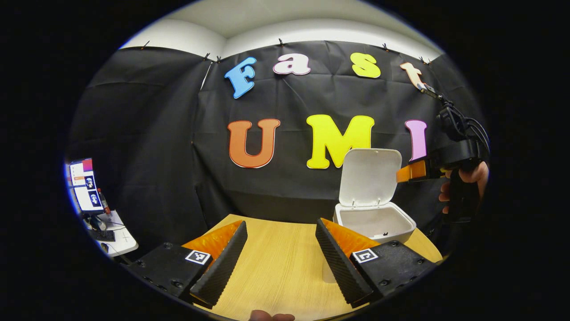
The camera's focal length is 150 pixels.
Operator: I'm trying to tell which is farther from the camera, the spot at pixel (164, 165) or the spot at pixel (286, 263). Return JSON.
Robot: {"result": "spot at pixel (164, 165)"}
Operator: At what distance from the camera does the spot at pixel (228, 75) appear? [inches] Return JSON.
Robot: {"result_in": 26.1}
Operator: how far away is the spot at pixel (286, 80) from the camera in this shot
[inches] Return JSON.
Robot: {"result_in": 25.0}
Operator: If I'm looking through this camera, how far away is the spot at pixel (231, 68)? [inches] Return JSON.
Robot: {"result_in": 25.7}
Operator: Checking: how far is the spot at pixel (347, 155) from my camera right now? [inches] Return JSON.
Robot: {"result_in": 13.2}
Operator: Does the spot at pixel (274, 148) fall at a range of less than 42 inches from the camera? Return JSON.
Robot: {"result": true}
Operator: dist the spot at pixel (286, 263) to the spot at pixel (274, 148)? [inches] Return JSON.
Robot: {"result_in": 23.1}
Operator: Not the pixel distance, the real one: how far is the spot at pixel (286, 80) from the spot at pixel (164, 165)? [inches] Return JSON.
Robot: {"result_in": 33.9}
